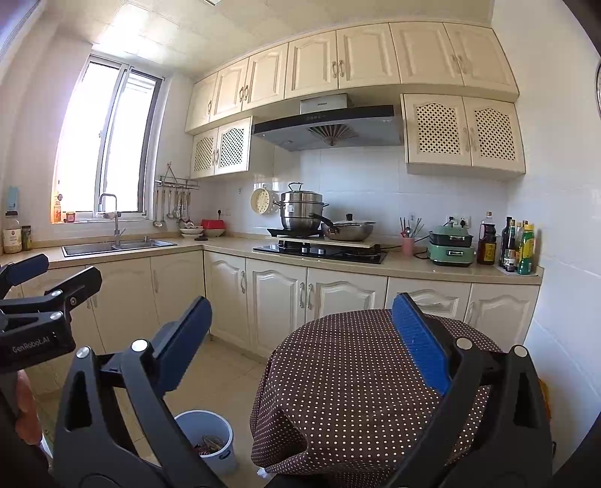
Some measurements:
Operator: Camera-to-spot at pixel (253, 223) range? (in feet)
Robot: The camera is 6.7 feet from the spot at pixel (253, 223).
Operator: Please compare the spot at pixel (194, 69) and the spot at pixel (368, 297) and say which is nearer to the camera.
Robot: The spot at pixel (368, 297) is closest.
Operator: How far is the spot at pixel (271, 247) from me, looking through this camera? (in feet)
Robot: Somewhere near 4.9 feet.
